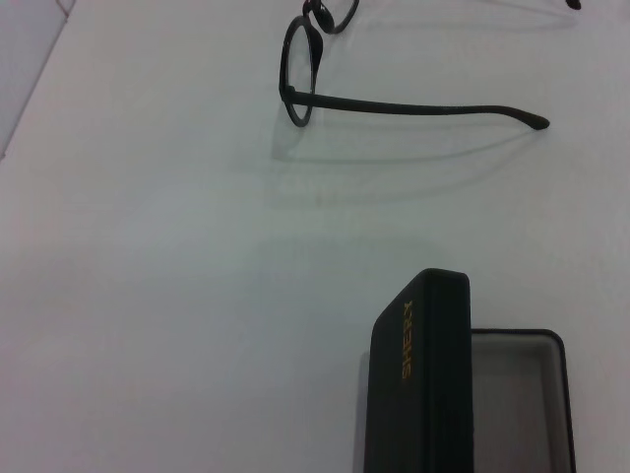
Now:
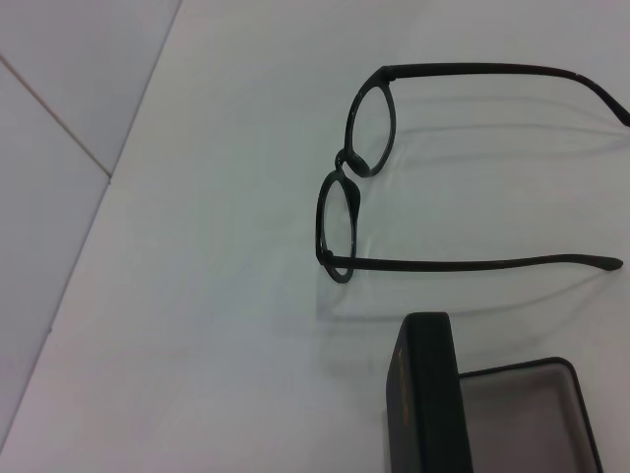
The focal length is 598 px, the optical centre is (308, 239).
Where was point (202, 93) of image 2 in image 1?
out of view
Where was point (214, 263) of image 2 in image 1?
[173, 104]
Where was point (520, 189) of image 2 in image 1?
[470, 56]
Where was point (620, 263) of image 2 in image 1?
[547, 123]
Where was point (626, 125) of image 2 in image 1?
[573, 8]
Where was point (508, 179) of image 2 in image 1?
[461, 47]
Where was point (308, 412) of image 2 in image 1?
[258, 236]
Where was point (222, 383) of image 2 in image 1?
[179, 210]
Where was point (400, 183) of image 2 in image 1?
[360, 44]
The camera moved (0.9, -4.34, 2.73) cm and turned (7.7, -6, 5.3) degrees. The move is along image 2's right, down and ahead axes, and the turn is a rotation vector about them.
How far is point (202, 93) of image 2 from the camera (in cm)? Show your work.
In image 1: out of view, so can't triangulate
Estimated depth: about 51.0 cm
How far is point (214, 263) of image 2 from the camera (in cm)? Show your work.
In image 1: (173, 104)
Lens distortion: small
Without the rotation = (173, 104) rotated by (-7.7, 6, -5.3) degrees = (232, 198)
Shift in y = 198 - 263 = -65 px
Pixels from centre = 198 - 239 = -41 px
Depth = (focal length * move down - pixels from centre * move ahead) / shift = (598 * (-4.34) - (-41) * 2.73) / (-65) = (-2595.32 - (-111.93)) / (-65) = -2483.39 / (-65) = 38.2 cm
